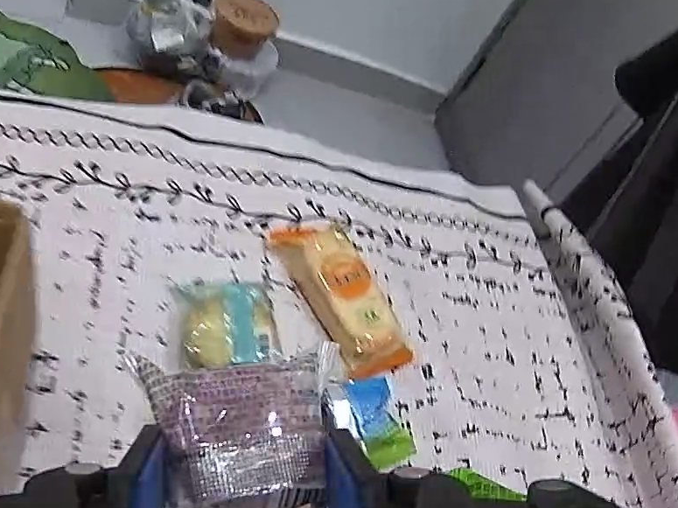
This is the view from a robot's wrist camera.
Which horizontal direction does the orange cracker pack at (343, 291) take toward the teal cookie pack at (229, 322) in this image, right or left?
left
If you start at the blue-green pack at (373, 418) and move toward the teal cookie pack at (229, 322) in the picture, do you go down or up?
up
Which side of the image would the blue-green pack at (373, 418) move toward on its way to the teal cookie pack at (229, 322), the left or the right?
left
